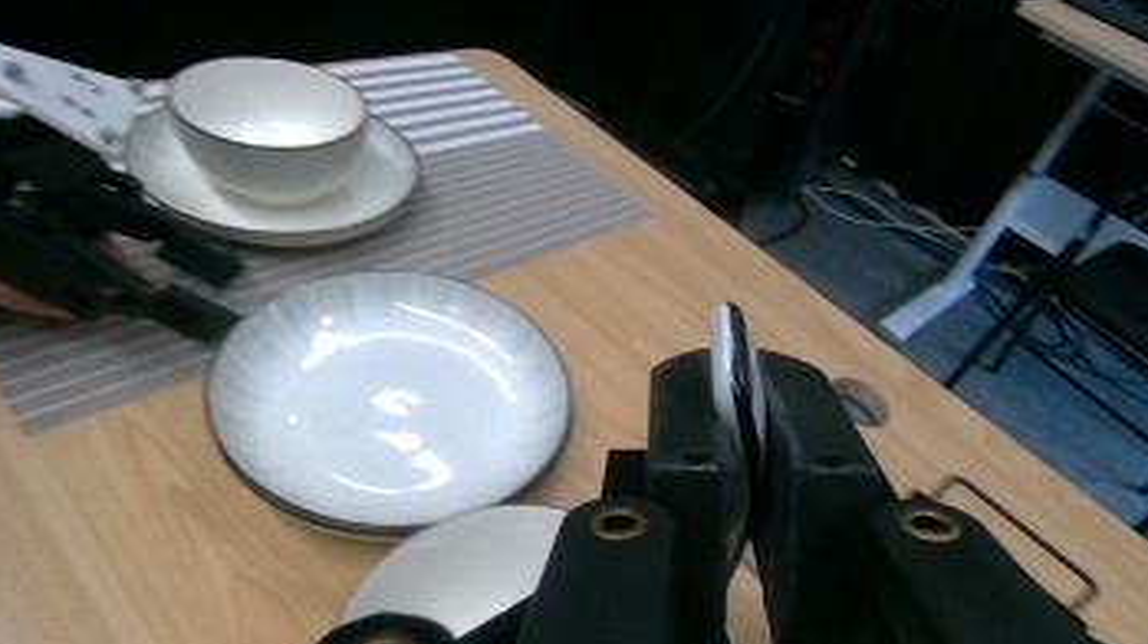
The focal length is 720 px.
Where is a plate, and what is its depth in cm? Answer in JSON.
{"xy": [386, 386], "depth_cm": 40.4}
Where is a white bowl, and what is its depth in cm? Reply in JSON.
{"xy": [271, 113], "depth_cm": 49.7}
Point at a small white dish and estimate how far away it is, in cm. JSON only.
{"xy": [465, 570], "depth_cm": 27.8}
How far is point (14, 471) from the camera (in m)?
0.324
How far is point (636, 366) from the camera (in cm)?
48.9
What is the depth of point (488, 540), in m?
0.283
